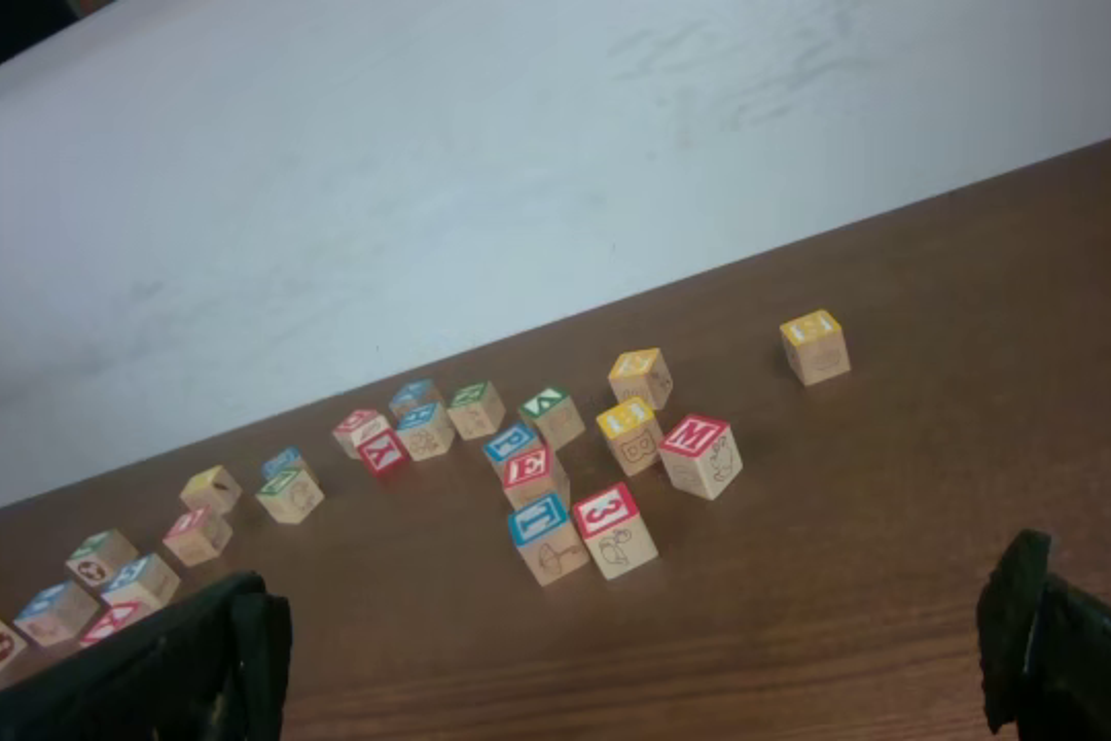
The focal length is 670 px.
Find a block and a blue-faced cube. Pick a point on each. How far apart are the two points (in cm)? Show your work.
Block: at (618, 542), depth ≈ 33.4 cm
Blue-faced cube: at (60, 610), depth ≈ 49.1 cm
Offset across the image ≈ 42.0 cm
Depth offset = 49.1 - 33.4 = 15.7 cm
Total distance = √(offset across the image² + depth offset²) = √(42.0² + 15.7²) = 44.8 cm
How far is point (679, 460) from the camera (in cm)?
36.0
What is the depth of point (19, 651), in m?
0.505
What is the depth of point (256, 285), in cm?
65.3
